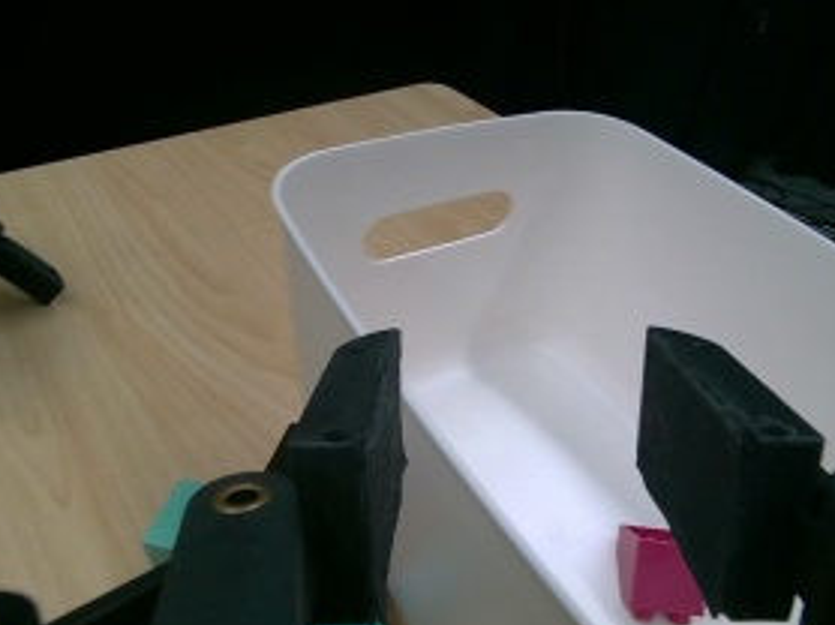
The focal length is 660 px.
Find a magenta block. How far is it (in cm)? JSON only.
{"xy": [656, 581], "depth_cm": 27.2}
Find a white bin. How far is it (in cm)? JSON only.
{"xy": [635, 244], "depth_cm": 32.9}
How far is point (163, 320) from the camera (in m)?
0.391
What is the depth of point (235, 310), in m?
0.404
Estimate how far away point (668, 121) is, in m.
1.647
